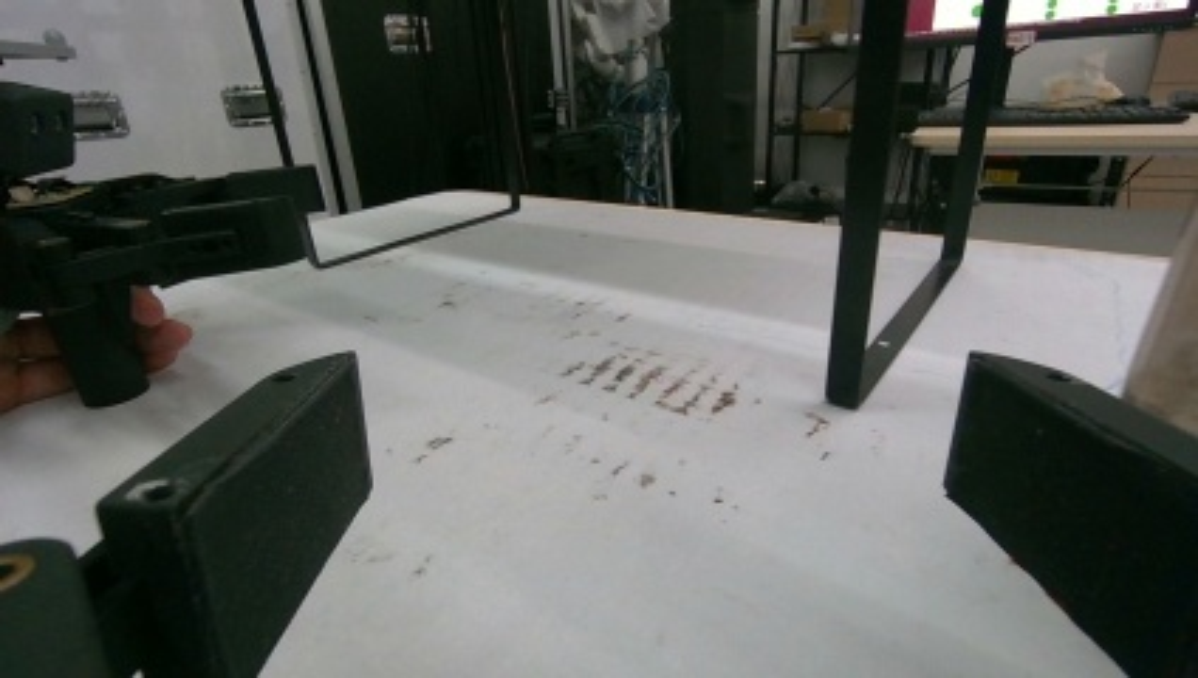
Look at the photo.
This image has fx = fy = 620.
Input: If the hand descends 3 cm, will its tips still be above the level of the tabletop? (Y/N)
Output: Y
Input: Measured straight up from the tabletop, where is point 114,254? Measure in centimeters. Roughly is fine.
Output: Relative to the tabletop, the height of point 114,254 is 7 cm.
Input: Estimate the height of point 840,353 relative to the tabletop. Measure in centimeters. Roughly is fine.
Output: Measured up from the tabletop, point 840,353 is at 2 cm.
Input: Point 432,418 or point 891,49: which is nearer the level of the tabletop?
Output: Of point 432,418 and point 891,49, point 432,418 is lower.
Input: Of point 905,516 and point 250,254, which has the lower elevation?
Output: The one that's lower is point 905,516.
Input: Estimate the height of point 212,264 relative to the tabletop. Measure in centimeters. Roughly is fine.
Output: Measured up from the tabletop, point 212,264 is at 6 cm.
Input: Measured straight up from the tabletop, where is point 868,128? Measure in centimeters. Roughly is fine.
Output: Point 868,128 is 10 cm above the tabletop.
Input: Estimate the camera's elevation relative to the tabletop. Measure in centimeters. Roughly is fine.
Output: The camera is 12 cm above the tabletop.
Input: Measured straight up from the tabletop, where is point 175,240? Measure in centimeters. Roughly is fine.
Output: Relative to the tabletop, the height of point 175,240 is 7 cm.
